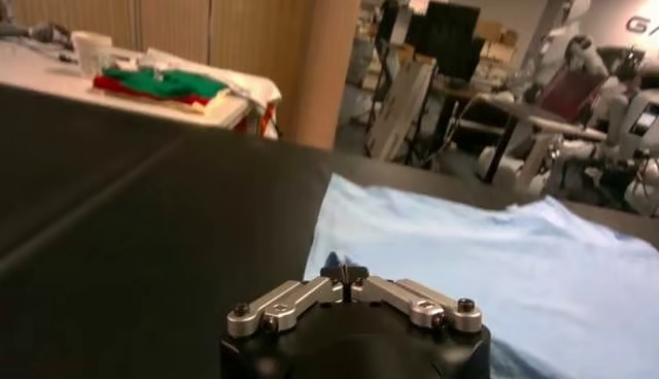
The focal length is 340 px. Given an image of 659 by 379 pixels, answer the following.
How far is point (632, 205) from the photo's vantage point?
1763 mm

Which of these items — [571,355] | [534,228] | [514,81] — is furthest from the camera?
[514,81]

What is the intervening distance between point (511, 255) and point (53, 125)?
2.330 feet

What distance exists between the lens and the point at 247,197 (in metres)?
0.453

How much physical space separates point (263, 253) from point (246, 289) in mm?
55

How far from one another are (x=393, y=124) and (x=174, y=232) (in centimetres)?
243.0

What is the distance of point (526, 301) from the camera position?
0.374 meters

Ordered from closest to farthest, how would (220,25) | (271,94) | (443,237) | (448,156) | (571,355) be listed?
(571,355) < (443,237) < (271,94) < (220,25) < (448,156)

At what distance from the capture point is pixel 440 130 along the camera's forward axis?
2.289 m

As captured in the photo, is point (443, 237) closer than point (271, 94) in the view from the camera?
Yes

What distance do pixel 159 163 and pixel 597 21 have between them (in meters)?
7.927

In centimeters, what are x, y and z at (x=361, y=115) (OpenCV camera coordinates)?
(35.7, -83.8, 378.9)

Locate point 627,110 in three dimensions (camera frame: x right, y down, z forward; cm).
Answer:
(155.5, -41.8, 174.9)

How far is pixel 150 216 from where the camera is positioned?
37.8 centimetres

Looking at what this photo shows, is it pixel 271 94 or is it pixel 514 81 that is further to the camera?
pixel 514 81

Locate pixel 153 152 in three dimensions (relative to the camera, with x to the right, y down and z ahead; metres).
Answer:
(-0.268, -0.057, 0.511)

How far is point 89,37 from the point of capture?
731 mm

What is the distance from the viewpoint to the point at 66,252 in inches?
12.06

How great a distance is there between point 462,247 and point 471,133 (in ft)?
12.515

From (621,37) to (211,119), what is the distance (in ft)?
25.816

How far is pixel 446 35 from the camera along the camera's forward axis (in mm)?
2047

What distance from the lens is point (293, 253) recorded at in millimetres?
371

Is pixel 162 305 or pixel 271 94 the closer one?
pixel 162 305
